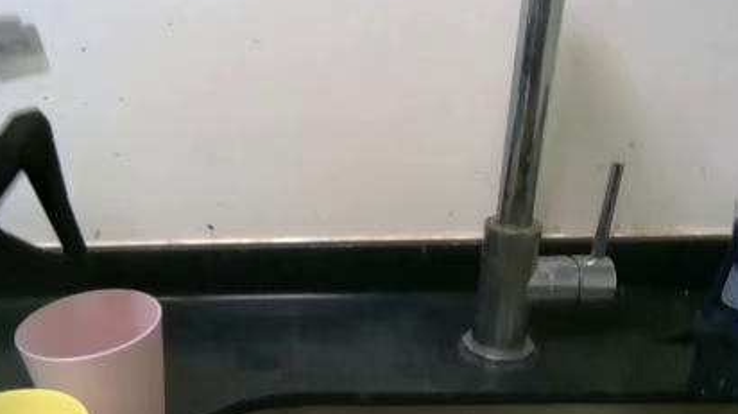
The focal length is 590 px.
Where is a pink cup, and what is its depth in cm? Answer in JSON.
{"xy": [101, 375], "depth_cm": 28.9}
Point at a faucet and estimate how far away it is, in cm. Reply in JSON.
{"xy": [520, 278], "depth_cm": 37.8}
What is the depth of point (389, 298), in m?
0.484
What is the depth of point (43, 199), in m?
0.273
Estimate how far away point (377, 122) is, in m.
0.451
